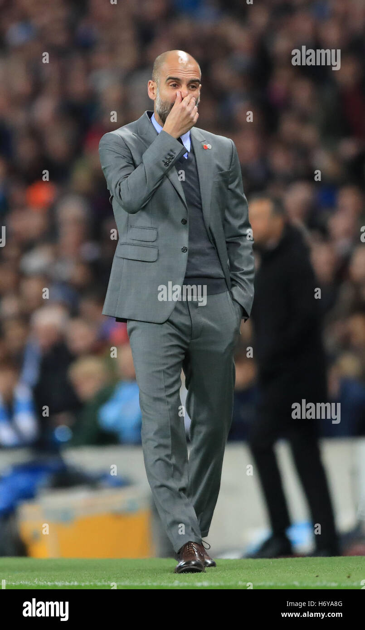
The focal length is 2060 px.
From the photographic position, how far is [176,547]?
6980 mm

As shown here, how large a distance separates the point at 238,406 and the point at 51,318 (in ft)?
8.18

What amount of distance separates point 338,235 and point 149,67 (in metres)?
3.72

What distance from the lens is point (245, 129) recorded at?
624 inches

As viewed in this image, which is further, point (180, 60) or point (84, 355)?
point (84, 355)

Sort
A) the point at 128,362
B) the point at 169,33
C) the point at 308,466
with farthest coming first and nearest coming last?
1. the point at 169,33
2. the point at 128,362
3. the point at 308,466

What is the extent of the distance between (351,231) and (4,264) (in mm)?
3084

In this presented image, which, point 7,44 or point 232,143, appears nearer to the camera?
point 232,143

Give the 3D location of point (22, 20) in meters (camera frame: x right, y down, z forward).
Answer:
(-1.48, -2.72, 19.00)

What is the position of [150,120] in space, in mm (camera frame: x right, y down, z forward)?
(-121, -728, 7707)

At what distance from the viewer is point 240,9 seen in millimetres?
17641

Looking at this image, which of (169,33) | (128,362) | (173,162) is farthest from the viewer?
(169,33)

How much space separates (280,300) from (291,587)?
4.68m

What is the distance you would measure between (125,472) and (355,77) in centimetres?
520

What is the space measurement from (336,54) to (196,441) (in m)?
8.97

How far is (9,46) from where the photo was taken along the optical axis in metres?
18.7

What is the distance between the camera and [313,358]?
10703 mm

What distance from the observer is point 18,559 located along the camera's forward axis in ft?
32.8

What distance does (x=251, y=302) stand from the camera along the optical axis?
25.2 ft

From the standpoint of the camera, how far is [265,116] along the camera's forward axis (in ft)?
53.7

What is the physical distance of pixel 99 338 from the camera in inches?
567

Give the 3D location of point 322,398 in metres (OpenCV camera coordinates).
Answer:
(0.73, 0.43, 10.72)

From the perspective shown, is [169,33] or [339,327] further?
[169,33]
